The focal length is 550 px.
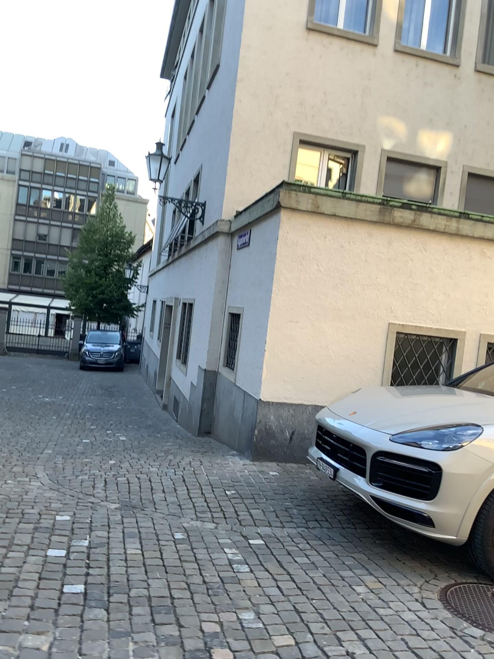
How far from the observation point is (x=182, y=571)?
3.31 meters

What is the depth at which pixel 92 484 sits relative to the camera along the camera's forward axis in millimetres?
4930

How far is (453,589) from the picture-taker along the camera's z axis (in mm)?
3385

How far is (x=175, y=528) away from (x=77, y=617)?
4.64ft

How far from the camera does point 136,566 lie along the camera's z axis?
3.31 m

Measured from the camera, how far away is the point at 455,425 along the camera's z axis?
151 inches

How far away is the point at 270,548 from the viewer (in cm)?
381

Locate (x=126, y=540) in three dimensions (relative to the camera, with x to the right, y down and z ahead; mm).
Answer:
(-809, 1472, 3693)

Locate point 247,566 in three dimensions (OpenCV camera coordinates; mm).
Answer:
(6, 1543, 3463)

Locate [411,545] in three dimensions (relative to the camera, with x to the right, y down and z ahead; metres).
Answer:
(1.23, 1.66, 4.06)

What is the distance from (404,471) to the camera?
3.66 m

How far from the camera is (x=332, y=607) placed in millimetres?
3004

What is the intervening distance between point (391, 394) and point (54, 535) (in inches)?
111

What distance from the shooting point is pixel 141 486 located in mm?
4984
